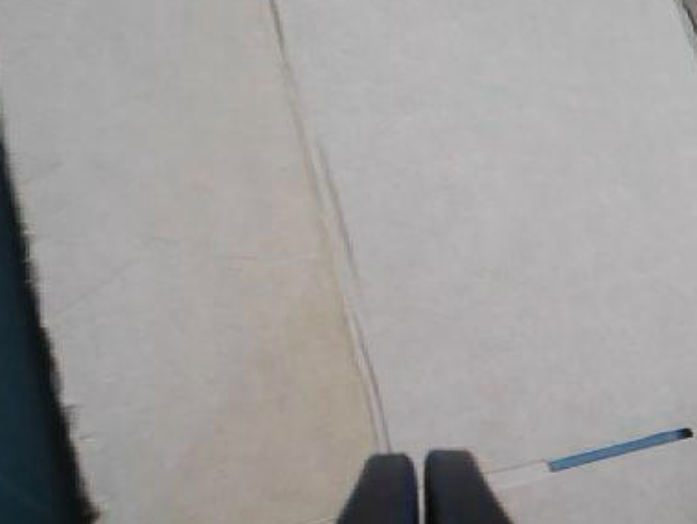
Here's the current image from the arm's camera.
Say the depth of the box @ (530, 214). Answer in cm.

The range from the camera to the box @ (530, 214) is 32.7cm.

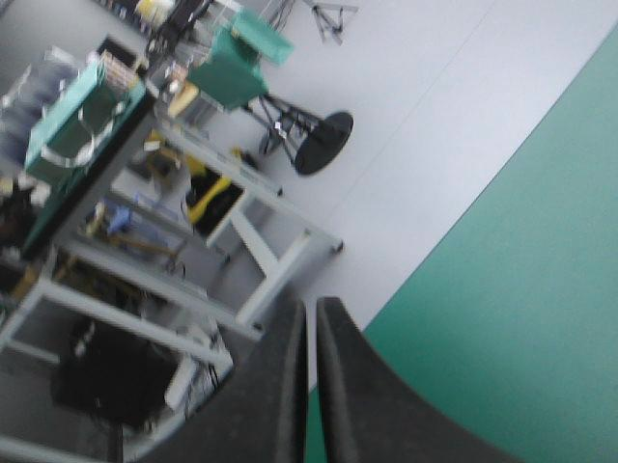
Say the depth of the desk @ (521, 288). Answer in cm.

The range from the camera to the desk @ (521, 288) is 43.8cm.

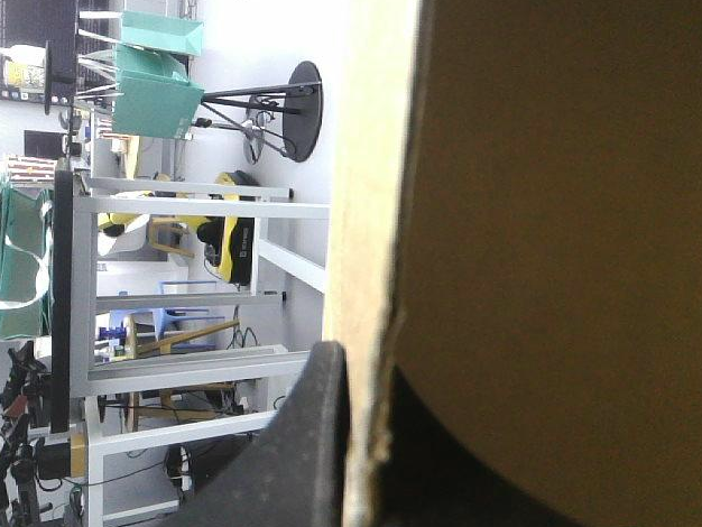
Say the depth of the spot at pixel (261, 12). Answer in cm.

The range from the camera to the spot at pixel (261, 12) is 306.5cm.

